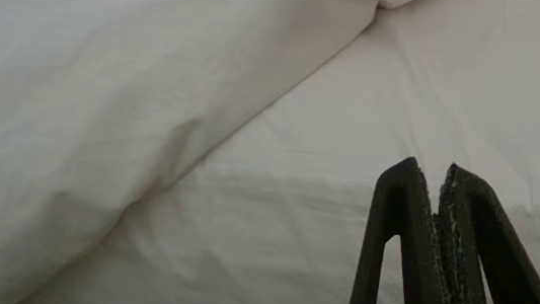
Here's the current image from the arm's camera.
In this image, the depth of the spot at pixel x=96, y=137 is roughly 0.40 meters.
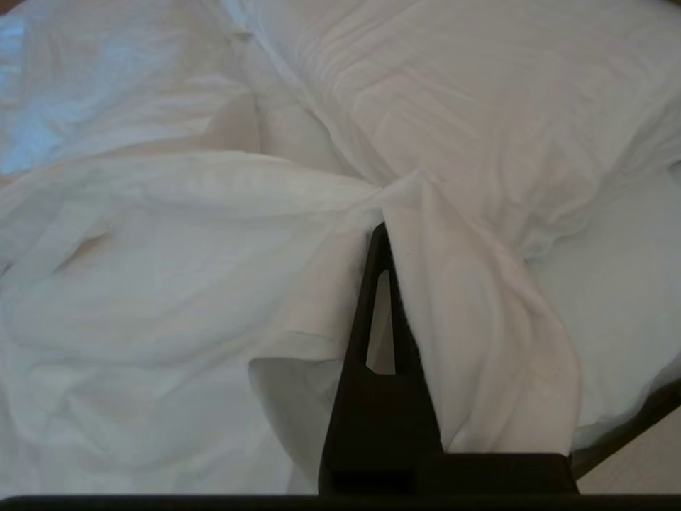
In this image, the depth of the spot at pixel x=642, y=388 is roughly 0.44 meters.
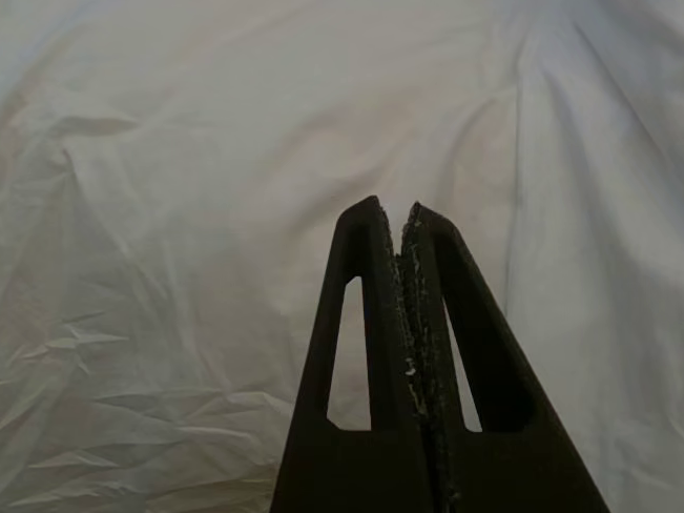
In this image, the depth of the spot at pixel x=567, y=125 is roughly 0.37 meters.
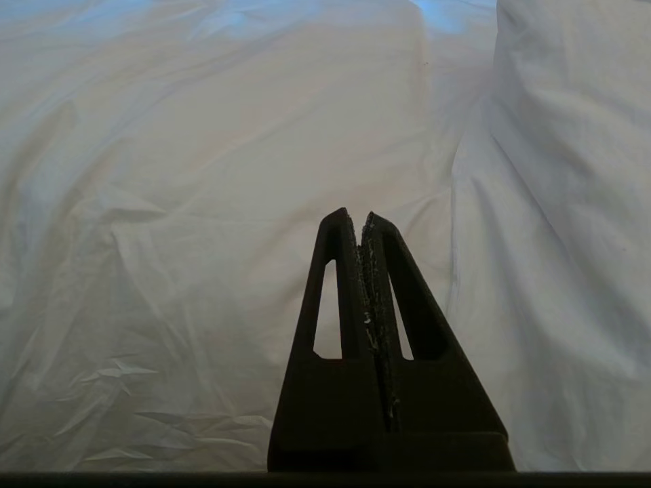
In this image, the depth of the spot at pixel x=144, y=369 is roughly 0.37 meters.
